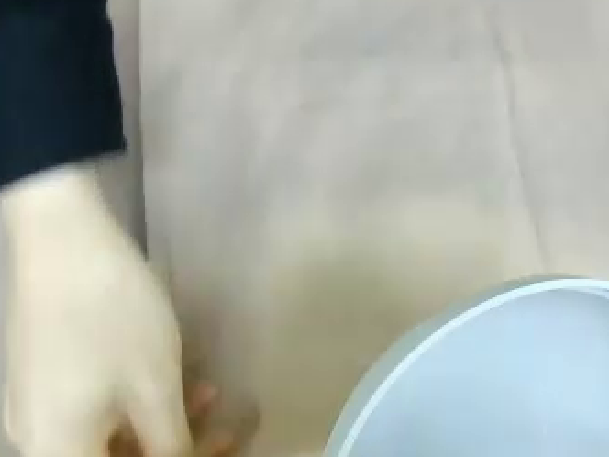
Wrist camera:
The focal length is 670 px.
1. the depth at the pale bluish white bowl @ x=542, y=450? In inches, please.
Roughly 6.5 inches.
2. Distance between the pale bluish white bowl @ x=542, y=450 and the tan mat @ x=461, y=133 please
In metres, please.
roughly 0.240 metres
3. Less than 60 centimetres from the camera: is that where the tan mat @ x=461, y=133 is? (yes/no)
yes
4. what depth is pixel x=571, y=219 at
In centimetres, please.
About 38.1 centimetres.
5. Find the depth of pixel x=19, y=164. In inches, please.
Close to 9.2 inches.
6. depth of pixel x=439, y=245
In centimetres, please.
36.9 centimetres.
